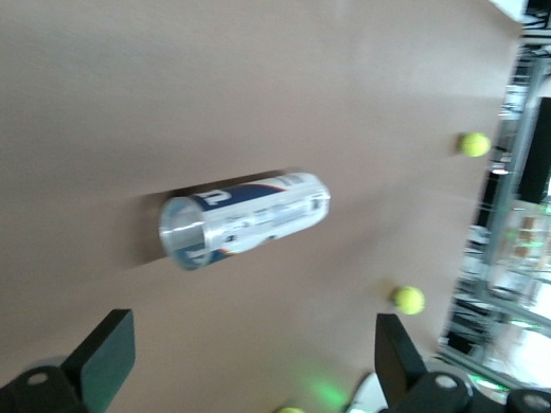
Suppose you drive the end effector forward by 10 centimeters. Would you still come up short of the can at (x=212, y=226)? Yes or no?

yes

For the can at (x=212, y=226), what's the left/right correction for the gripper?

6 centimeters left

